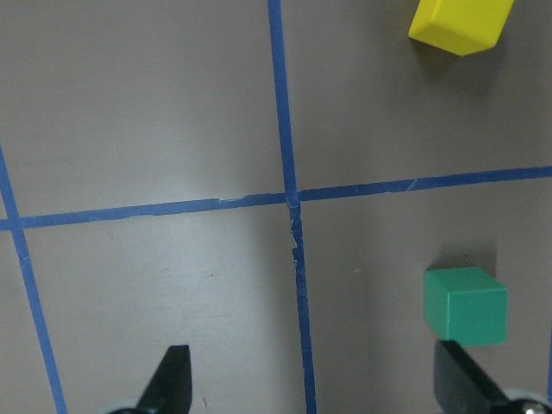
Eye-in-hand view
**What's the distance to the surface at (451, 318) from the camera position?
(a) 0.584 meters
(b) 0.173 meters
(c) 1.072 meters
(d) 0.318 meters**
d

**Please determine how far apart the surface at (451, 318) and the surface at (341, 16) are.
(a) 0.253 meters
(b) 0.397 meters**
a

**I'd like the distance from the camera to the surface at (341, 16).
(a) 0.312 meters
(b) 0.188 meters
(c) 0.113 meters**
a

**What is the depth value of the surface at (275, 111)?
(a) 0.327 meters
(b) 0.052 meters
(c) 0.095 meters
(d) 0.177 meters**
a

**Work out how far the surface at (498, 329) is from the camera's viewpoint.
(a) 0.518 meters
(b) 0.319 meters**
b

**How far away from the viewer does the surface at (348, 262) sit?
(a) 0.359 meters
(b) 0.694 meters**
a

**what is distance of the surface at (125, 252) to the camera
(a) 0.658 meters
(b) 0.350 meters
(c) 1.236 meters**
b

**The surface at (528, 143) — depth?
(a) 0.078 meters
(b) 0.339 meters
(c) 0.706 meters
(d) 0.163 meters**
b

